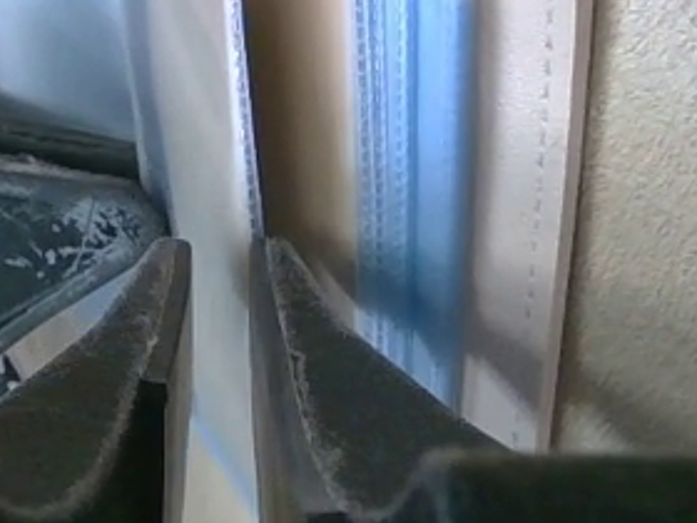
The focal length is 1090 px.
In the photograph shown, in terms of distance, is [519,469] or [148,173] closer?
[519,469]

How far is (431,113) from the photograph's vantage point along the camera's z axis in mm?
145

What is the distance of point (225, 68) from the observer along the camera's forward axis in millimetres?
161

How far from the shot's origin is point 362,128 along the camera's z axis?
0.156m

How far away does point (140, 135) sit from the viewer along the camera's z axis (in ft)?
0.615

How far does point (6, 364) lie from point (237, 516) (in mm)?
116

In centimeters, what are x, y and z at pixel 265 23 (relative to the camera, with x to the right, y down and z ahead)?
(-1.3, -3.7, 16.5)

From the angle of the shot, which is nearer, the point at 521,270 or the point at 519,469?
the point at 519,469

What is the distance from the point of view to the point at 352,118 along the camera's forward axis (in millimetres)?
157

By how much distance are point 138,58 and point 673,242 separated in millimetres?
97

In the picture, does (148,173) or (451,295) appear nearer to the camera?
(451,295)

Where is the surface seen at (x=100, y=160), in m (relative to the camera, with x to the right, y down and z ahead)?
(-0.045, -0.018, 0.194)

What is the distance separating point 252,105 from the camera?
6.91 inches

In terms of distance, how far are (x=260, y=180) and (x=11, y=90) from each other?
71mm

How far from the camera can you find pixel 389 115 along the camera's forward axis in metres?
0.151

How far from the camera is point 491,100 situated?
138 millimetres

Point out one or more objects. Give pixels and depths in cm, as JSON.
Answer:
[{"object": "tan card", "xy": [299, 93], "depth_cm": 16.4}]

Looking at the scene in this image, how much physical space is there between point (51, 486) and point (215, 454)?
0.157 metres
